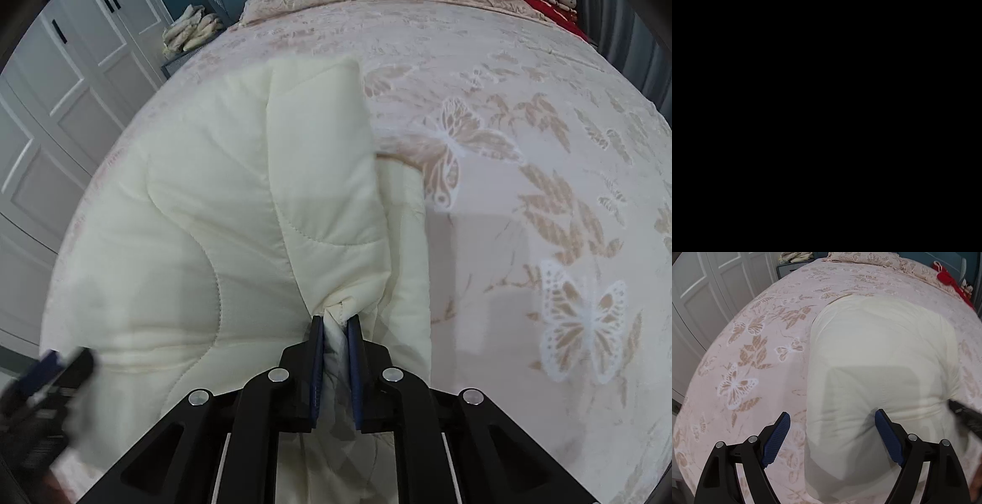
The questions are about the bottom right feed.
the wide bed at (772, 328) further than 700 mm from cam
No
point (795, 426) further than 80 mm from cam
Yes
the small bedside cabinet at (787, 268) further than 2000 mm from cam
No
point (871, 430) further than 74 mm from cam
Yes
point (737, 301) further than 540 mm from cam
Yes
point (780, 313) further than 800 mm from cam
No
